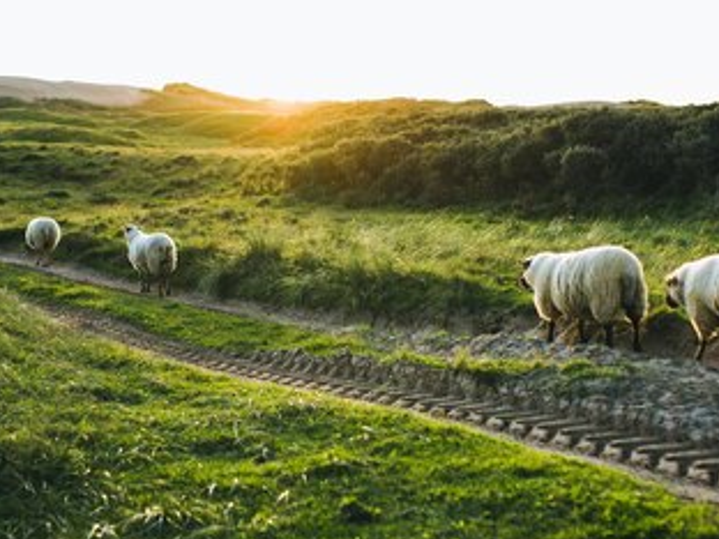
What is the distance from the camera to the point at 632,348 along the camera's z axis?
14928mm

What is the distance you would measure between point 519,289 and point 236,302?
7.33 m

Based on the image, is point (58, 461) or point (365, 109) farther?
point (365, 109)

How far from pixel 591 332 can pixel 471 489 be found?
28.4ft

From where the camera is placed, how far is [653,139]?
28.5 metres

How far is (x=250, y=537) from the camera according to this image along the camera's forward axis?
6925 millimetres

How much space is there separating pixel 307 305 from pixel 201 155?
121ft

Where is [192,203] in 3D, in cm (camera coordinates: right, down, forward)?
(-770, -302, 3781)

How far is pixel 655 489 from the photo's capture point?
7.68 meters

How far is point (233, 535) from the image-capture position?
6.94 metres

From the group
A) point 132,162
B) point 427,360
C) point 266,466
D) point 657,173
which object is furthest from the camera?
point 132,162

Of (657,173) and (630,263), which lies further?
(657,173)

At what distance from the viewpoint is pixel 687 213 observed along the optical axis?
24.6 meters

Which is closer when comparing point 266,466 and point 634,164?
point 266,466

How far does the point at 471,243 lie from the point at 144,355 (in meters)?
11.8

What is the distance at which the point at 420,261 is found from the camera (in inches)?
820

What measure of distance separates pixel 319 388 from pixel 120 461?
15.7ft

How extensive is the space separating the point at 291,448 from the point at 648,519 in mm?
3805

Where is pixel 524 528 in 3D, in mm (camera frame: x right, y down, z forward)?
(1372, 2166, 6996)

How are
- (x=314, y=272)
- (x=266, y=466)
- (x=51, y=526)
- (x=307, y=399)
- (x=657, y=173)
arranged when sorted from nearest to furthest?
(x=51, y=526)
(x=266, y=466)
(x=307, y=399)
(x=314, y=272)
(x=657, y=173)

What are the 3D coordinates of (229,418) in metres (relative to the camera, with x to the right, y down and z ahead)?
(-1.60, 1.82, 10.13)

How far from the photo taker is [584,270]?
48.4 feet

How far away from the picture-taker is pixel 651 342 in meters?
15.4
